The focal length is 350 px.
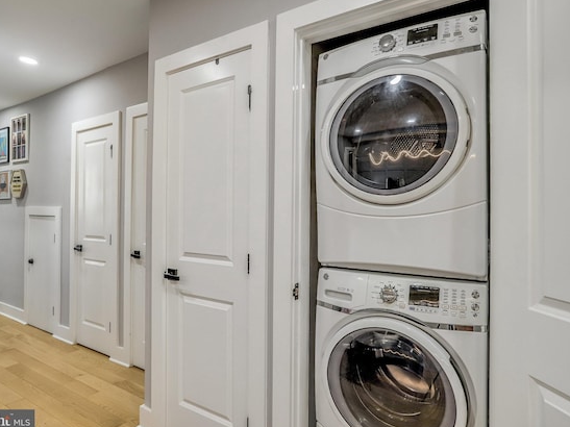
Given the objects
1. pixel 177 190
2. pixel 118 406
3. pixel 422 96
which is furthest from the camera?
pixel 118 406

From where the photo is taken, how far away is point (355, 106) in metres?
1.39

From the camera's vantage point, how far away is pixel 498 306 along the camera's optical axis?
104cm

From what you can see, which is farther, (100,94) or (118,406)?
(100,94)

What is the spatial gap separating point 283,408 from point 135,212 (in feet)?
6.99

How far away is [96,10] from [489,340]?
2.79 meters

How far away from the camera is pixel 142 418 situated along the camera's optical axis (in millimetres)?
2119

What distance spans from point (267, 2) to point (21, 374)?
10.7 ft

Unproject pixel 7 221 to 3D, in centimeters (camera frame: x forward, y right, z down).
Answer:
(460, -350, 10)

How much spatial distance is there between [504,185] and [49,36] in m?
3.15

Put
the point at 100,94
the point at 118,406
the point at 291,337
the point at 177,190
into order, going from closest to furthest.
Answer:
the point at 291,337 → the point at 177,190 → the point at 118,406 → the point at 100,94

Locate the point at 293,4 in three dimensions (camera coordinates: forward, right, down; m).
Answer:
(1.52, 0.04, -0.90)

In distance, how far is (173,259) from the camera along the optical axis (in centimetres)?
197

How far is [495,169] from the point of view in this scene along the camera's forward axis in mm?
1052

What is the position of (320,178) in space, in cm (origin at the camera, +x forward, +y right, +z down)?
(148, 15, -15)

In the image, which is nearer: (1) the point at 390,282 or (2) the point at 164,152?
(1) the point at 390,282

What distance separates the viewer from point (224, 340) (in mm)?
1744

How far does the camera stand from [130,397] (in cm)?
252

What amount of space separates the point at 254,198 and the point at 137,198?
1787 millimetres

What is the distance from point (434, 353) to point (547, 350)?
1.22 feet

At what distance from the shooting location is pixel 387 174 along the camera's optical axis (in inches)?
52.0

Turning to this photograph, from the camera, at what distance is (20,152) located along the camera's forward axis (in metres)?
4.34

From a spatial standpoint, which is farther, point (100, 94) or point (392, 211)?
point (100, 94)
